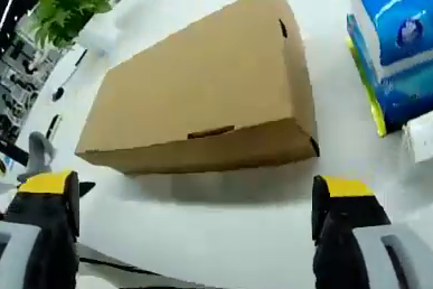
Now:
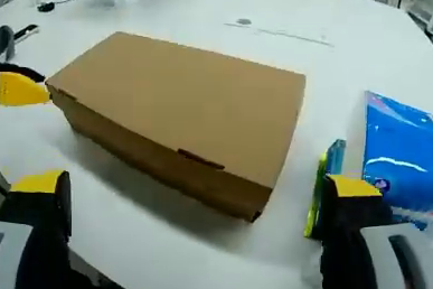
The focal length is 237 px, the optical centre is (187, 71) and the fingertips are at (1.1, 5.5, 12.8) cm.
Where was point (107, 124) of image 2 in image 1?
[133, 153]
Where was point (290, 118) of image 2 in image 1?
[276, 31]
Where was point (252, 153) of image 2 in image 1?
[259, 92]
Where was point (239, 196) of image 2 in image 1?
[282, 140]
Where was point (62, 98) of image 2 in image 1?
[94, 156]
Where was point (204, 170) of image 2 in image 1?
[227, 139]
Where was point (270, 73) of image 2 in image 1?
[241, 5]
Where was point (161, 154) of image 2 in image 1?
[185, 148]
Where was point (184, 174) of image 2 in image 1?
[218, 153]
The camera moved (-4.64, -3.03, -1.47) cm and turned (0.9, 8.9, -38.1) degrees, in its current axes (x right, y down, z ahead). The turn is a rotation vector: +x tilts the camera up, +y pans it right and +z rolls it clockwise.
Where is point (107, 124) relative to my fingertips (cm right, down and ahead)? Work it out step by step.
Match in image 1: (133, 153)
Lens distortion: small
With the camera's turn undone = (133, 153) rotated by (-0.9, -8.9, 38.1) degrees = (51, 96)
Disparity in x = 51 - 107 = -56 px
Pixels from centre = 51 - 187 = -136 px
Depth = (focal length × move right - pixels from centre × move ahead) / disparity = (237 × (-4.64) - (-136) × (-1.47)) / (-56) = (-1099.68 - 199.92) / (-56) = -1299.6 / (-56) = 23.2 cm
Right of the camera ≈ -8.3 cm
Down from the camera ≈ 5.5 cm
Offset = (right, down, depth) - fingertips = (-8.3, 5.5, 23.2) - (1.1, 5.5, 12.8) = (-9.4, 0.0, 10.4) cm
Between the fingers? no
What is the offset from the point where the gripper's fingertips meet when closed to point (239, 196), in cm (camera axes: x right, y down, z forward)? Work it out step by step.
Match in image 1: (282, 140)
Lens distortion: too large to triangulate
Depth by eye ≈ 17.6 cm
Right of the camera ≈ 4.4 cm
Down from the camera ≈ 10.5 cm
Offset = (right, down, depth) - fingertips = (4.4, 10.5, 17.6) - (1.1, 5.5, 12.8) = (3.3, 5.0, 4.8) cm
Between the fingers? no
